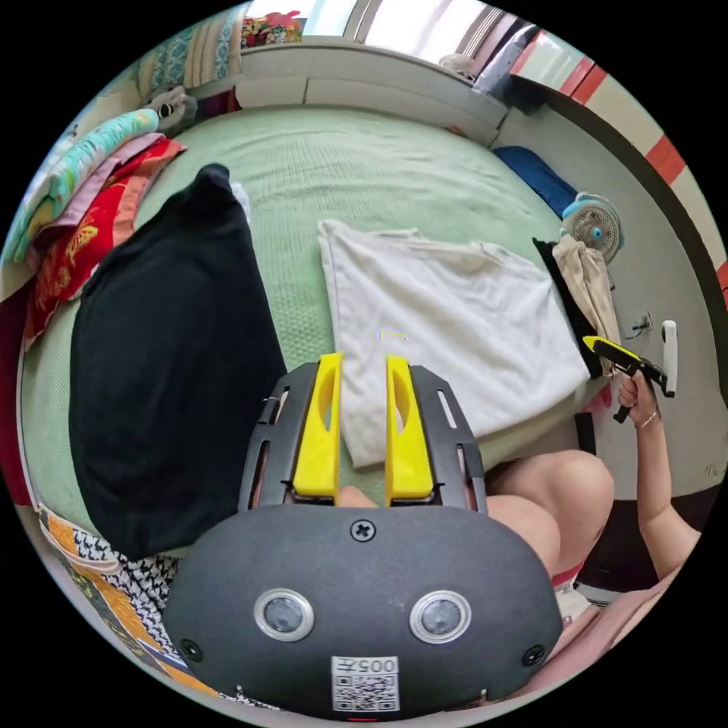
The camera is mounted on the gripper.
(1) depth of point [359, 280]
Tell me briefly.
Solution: Roughly 10.4 inches.
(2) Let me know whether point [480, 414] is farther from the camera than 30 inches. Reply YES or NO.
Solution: NO
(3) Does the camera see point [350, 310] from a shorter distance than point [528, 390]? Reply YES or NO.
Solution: YES
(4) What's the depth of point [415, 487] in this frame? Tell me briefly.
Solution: Estimated at 2.5 inches.
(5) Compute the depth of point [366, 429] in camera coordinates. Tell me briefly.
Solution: 9.3 inches, roughly.
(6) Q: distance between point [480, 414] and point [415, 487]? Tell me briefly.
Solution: About 9.9 inches apart.
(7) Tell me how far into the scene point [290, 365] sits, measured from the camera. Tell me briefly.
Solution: 9.0 inches or so.
